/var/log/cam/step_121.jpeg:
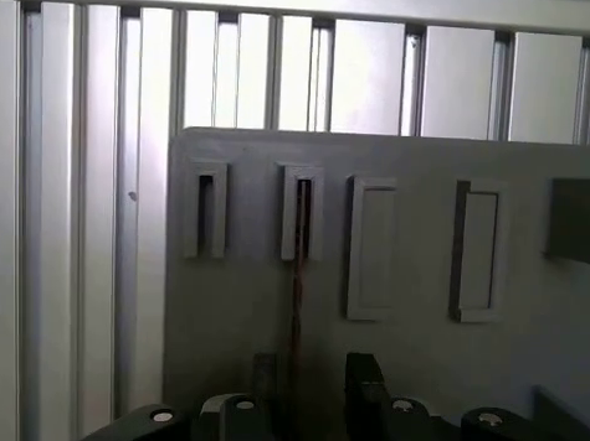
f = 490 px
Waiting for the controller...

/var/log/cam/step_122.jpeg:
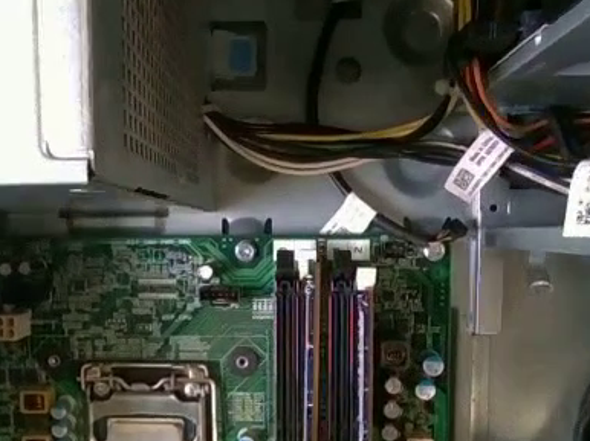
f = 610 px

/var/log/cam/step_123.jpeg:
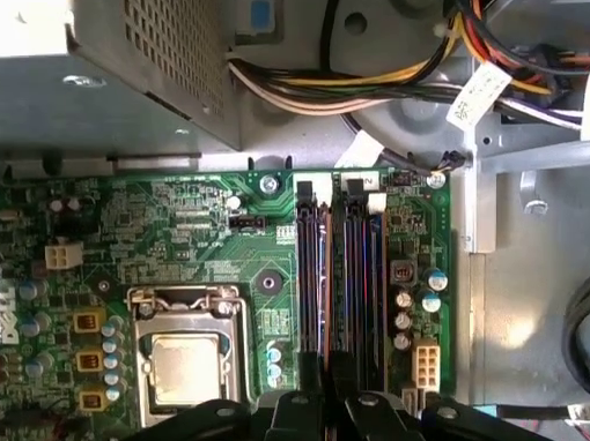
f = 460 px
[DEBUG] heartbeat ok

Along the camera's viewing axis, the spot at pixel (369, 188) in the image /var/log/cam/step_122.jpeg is 9.6 inches out.
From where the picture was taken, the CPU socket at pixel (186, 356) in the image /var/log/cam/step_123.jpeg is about 7.9 inches away.
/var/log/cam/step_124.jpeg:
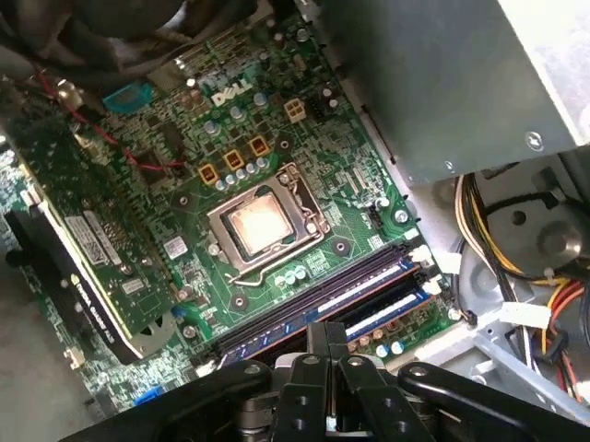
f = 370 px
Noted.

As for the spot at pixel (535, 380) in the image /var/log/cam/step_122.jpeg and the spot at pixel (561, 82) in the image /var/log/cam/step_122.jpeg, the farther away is the spot at pixel (535, 380) in the image /var/log/cam/step_122.jpeg.
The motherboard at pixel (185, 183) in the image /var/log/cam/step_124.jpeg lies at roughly 9.3 inches from the camera.
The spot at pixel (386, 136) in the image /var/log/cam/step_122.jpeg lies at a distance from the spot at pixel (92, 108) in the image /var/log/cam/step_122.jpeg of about 6.3 inches.
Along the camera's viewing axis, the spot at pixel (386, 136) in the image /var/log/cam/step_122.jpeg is 9.3 inches out.
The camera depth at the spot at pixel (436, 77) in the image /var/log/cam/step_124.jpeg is 5.4 inches.
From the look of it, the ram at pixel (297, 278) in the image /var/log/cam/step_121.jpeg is 7.8 inches from the camera.
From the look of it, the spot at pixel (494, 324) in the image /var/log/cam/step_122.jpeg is 9.4 inches from the camera.
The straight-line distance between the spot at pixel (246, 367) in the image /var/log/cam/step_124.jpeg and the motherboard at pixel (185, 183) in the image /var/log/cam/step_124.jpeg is 6.1 inches.
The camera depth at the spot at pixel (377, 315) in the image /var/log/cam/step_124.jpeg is 8.3 inches.
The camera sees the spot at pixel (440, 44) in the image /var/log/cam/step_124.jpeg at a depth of 4.9 inches.
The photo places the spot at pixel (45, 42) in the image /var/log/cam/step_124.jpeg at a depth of 5.3 inches.
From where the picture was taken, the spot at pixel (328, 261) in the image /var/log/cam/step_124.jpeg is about 9.3 inches away.
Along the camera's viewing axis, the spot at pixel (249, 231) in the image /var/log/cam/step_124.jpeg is 9.1 inches out.
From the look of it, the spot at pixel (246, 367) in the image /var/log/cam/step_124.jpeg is 4.3 inches from the camera.
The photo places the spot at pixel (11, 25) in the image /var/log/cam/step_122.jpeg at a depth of 3.6 inches.
